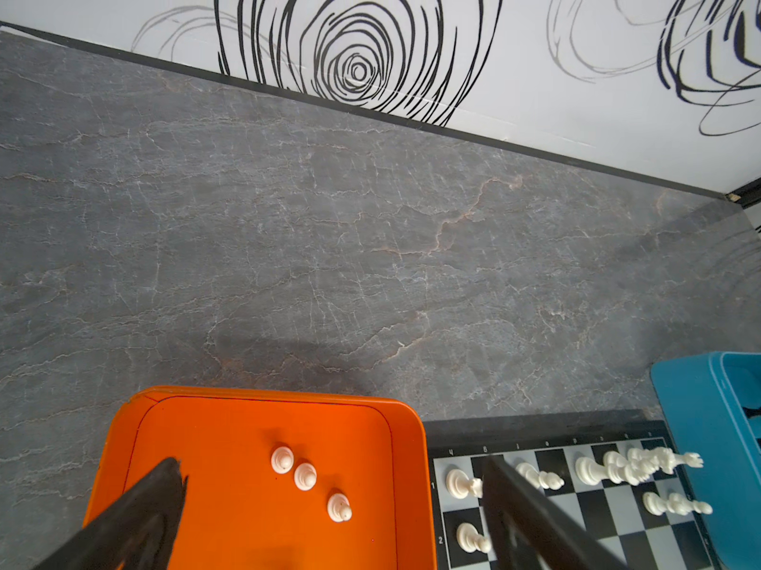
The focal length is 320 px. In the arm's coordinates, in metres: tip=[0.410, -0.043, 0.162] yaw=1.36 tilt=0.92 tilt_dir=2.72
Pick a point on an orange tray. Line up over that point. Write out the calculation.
Orange tray: pixel (253, 523)
Going straight down, the gripper lands at: (278, 459)
Error right in the picture: about -0.014 m
Error up in the picture: about -0.036 m
Picture right, in the arm's axes = (cos(yaw), sin(yaw)) = (cos(1.36), sin(1.36)) = (0.209, 0.978)
Picture up, in the arm's axes = (-sin(yaw), cos(yaw)) = (-0.978, 0.209)
Move = error right * picture right + error up * picture up = -0.014 * (0.209, 0.978) + (-0.036) * (-0.978, 0.209) = (0.032, -0.021) m
Goal = tip + move = (0.410, -0.043) + (0.032, -0.021) = (0.442, -0.064) m
Length of the move = sqrt(0.032^2 + (-0.021)^2) = 0.038 m
Lined up before the move (within 0.02 m)? 0.038 >= 0.02, so no
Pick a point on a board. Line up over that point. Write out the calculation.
Board: pixel (656, 543)
Going straight down, the gripper lands at: (278, 459)
Error right in the picture: about 0.318 m
Error up in the picture: about -0.066 m
Picture right, in the arm's axes = (cos(yaw), sin(yaw)) = (cos(1.36), sin(1.36)) = (0.209, 0.978)
Picture up, in the arm's axes = (-sin(yaw), cos(yaw)) = (-0.978, 0.209)
Move = error right * picture right + error up * picture up = 0.318 * (0.209, 0.978) + (-0.066) * (-0.978, 0.209) = (0.131, 0.297) m
Goal = tip + move = (0.410, -0.043) + (0.131, 0.297) = (0.541, 0.254) m
Length of the move = sqrt(0.131^2 + 0.297^2) = 0.325 m
Lined up before the move (within 0.02 m)? 0.325 >= 0.02, so no
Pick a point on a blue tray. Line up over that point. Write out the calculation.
Blue tray: pixel (703, 386)
Going straight down, the gripper lands at: (278, 459)
Error right in the picture: about 0.408 m
Error up in the picture: about 0.053 m
Picture right, in the arm's axes = (cos(yaw), sin(yaw)) = (cos(1.36), sin(1.36)) = (0.209, 0.978)
Picture up, in the arm's axes = (-sin(yaw), cos(yaw)) = (-0.978, 0.209)
Move = error right * picture right + error up * picture up = 0.408 * (0.209, 0.978) + 0.053 * (-0.978, 0.209) = (0.033, 0.410) m
Goal = tip + move = (0.410, -0.043) + (0.033, 0.410) = (0.443, 0.367) m
Length of the move = sqrt(0.033^2 + 0.410^2) = 0.411 m
Lined up before the move (within 0.02 m)? 0.411 >= 0.02, so no
